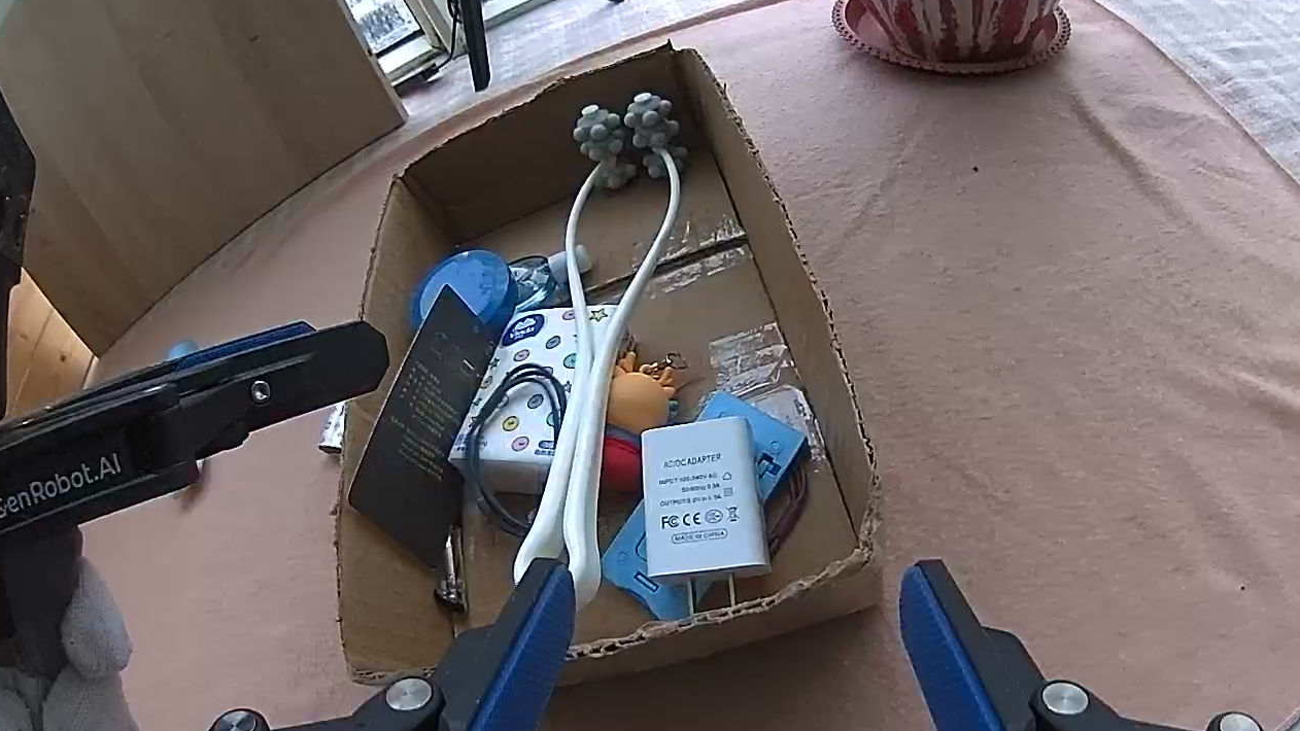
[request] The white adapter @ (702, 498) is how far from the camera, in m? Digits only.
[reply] 0.186
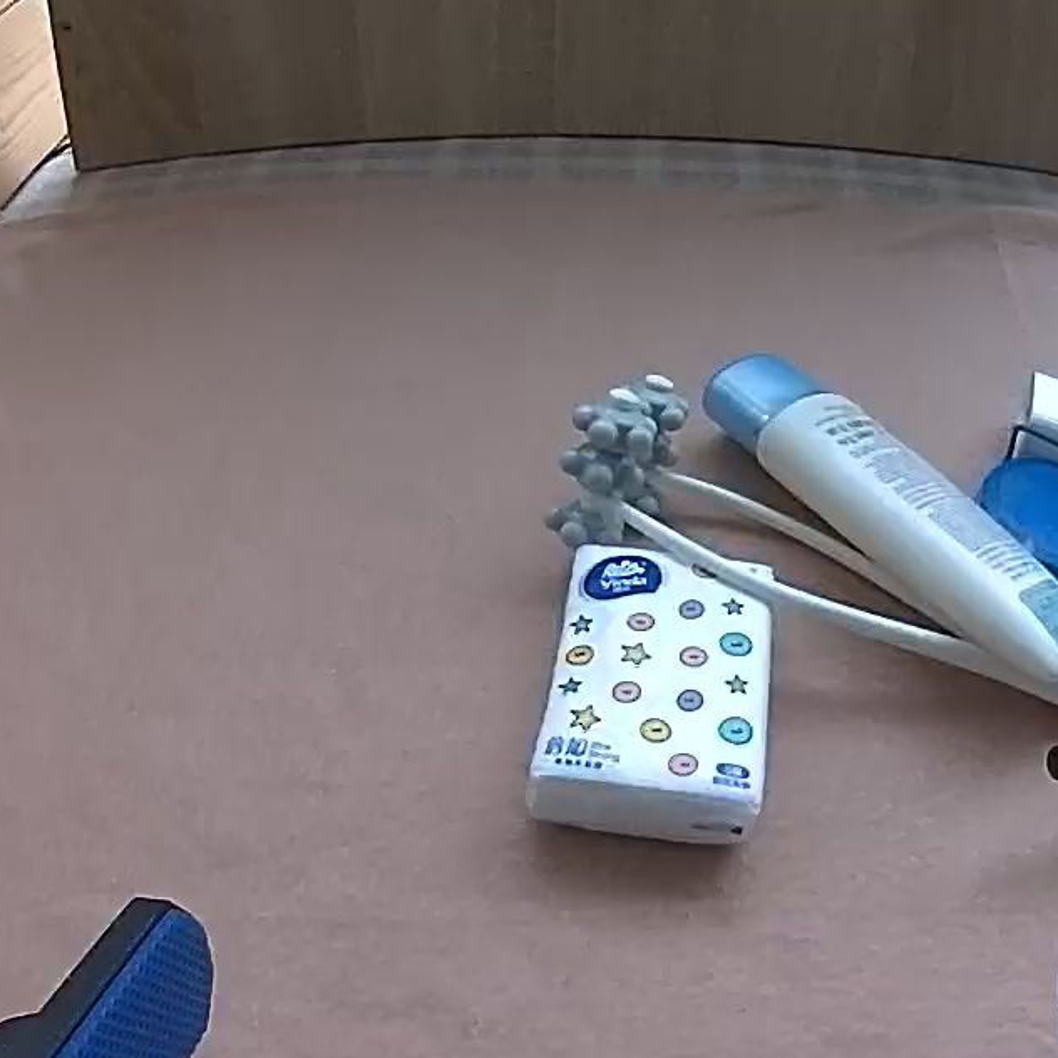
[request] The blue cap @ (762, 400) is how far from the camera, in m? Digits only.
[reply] 0.311
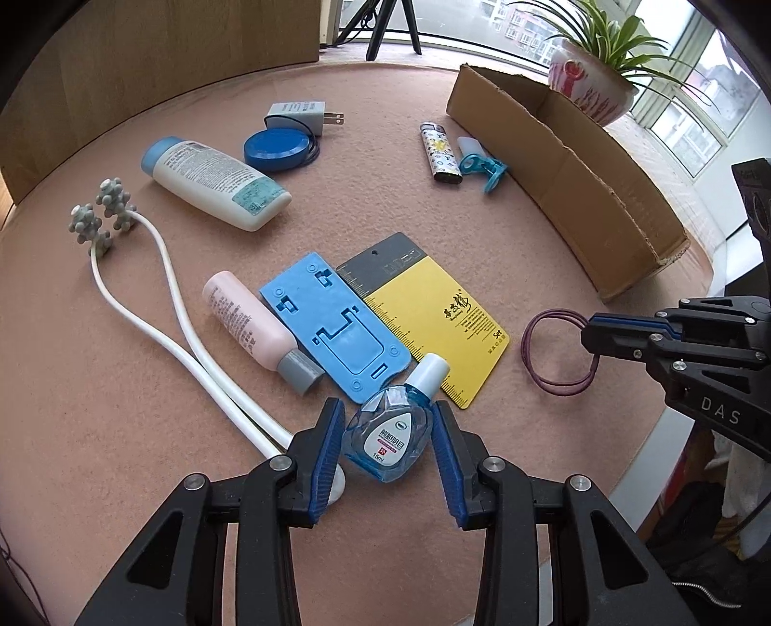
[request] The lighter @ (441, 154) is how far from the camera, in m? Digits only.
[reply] 0.202
